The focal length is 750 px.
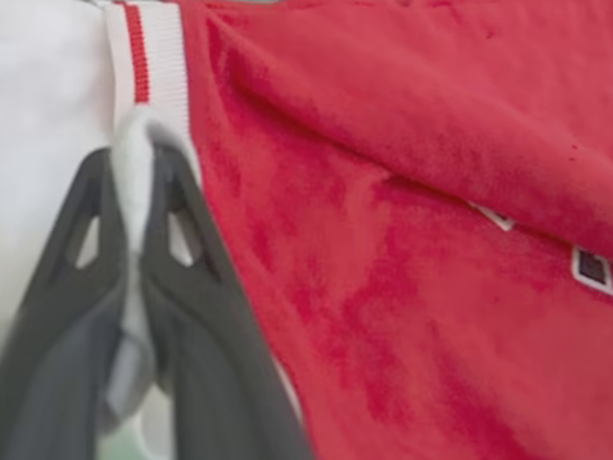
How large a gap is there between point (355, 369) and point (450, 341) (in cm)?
2.4

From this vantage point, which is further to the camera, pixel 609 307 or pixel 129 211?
pixel 609 307

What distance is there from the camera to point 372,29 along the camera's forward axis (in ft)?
0.650

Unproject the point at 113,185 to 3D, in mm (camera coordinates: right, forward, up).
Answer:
(-23, 91, 5)

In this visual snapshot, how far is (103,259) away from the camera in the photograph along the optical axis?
0.082 m

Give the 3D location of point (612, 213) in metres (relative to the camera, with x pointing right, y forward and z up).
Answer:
(0.073, 0.210, 0.006)

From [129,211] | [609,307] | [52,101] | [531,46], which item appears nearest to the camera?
[129,211]

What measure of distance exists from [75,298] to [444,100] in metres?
0.133

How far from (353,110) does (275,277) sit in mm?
45

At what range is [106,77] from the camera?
5.66 inches

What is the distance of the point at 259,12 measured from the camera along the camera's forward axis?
0.582ft

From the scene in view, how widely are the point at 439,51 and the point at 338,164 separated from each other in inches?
2.06

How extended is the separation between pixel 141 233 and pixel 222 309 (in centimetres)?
1.4

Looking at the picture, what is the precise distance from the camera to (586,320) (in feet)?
0.680

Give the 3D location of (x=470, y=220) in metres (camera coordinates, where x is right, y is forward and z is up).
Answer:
(0.038, 0.199, 0.003)

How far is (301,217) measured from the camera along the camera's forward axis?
0.564 ft

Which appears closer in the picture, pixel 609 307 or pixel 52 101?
pixel 52 101

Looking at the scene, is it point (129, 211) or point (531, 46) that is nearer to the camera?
point (129, 211)

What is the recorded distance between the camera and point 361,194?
182 mm

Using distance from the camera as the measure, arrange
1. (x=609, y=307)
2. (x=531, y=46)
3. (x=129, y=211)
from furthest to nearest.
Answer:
1. (x=531, y=46)
2. (x=609, y=307)
3. (x=129, y=211)

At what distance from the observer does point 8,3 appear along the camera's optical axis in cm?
14.3

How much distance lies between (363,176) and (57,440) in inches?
4.98

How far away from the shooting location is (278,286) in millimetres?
162
